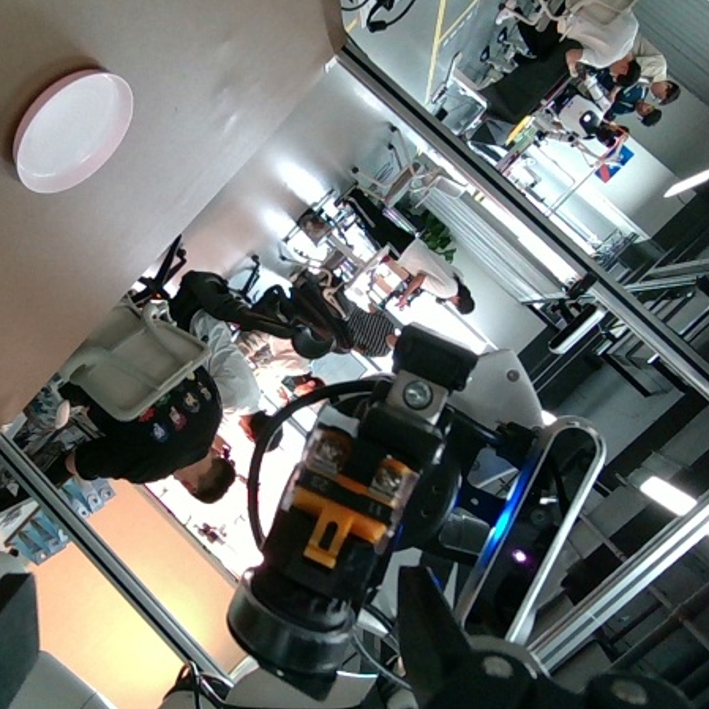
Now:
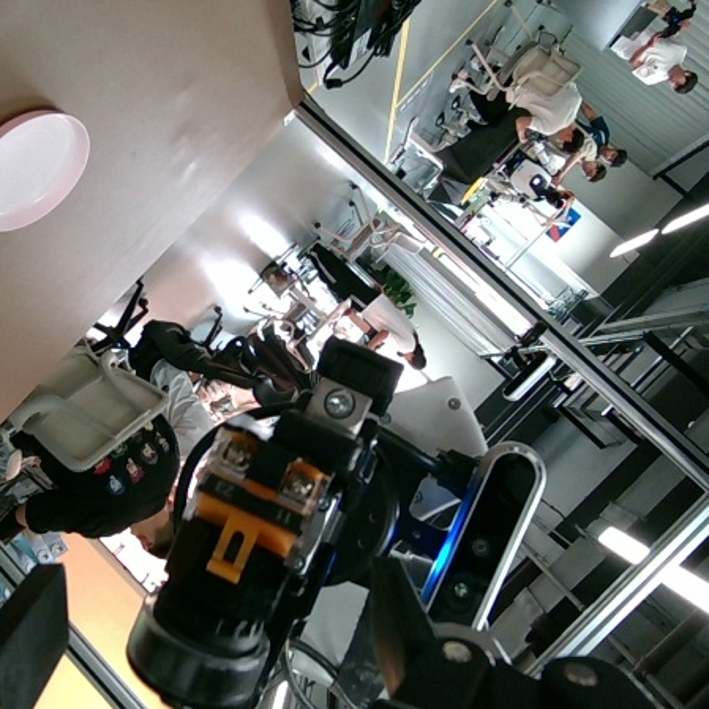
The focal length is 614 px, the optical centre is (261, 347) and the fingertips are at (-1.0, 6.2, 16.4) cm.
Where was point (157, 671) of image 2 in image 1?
[256, 640]
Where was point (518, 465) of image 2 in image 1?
[575, 435]
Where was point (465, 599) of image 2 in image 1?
[522, 563]
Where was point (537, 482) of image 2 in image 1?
[598, 456]
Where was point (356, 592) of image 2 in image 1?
[416, 552]
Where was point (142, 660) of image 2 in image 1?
[242, 629]
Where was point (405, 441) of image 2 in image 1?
[467, 416]
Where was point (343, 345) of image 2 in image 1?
[416, 333]
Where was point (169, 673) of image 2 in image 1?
[267, 642]
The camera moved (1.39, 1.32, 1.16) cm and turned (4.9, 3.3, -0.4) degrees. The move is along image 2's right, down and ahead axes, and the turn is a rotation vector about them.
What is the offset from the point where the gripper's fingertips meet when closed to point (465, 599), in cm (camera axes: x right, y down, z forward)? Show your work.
In image 1: (522, 563)
Lens distortion: small
Without the rotation = (522, 563) rotated by (-4.9, -3.3, 0.4) degrees = (488, 620)
Disparity in x = 488 - 465 = 23 px
Pixels from centre = 488 - 261 = 227 px
Depth = (focal length * move right - pixels from centre * move ahead) / disparity = (614 * 1.39 - 227 * 1.16) / 23 = (853.46 - 263.32) / 23 = 590.14 / 23 = 25.7 cm
Right of the camera = (x - centre x) * depth / focal length = (465 - 261) * 25.7 / 614 = 8.5 cm
Down from the camera = (y - centre y) * depth / focal length = (599 - 347) * 25.7 / 614 = 10.5 cm
From the fingertips = (right, down, depth) - fingertips = (8.5, 10.5, 25.7) - (-1.0, 6.2, 16.4) = (9.5, 4.3, 9.3) cm
Would the fingertips close on that exact spot? no
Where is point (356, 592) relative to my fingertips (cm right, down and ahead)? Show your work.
In image 1: (416, 552)
Lens distortion: small
Without the rotation = (416, 552) rotated by (-4.9, -3.3, 0.4) degrees = (382, 610)
Disparity in x = 382 - 356 = 26 px
Pixels from centre = 382 - 261 = 121 px
Depth = (focal length * move right - pixels from centre * move ahead) / disparity = (614 * 1.39 - 121 * 1.16) / 26 = (853.46 - 140.36) / 26 = 713.1 / 26 = 27.4 cm
Right of the camera = (x - centre x) * depth / focal length = (356 - 261) * 27.4 / 614 = 4.2 cm
Down from the camera = (y - centre y) * depth / focal length = (592 - 347) * 27.4 / 614 = 10.9 cm
From the fingertips = (right, down, depth) - fingertips = (4.2, 10.9, 27.4) - (-1.0, 6.2, 16.4) = (5.2, 4.7, 11.0) cm
Would the fingertips close on that exact spot? no
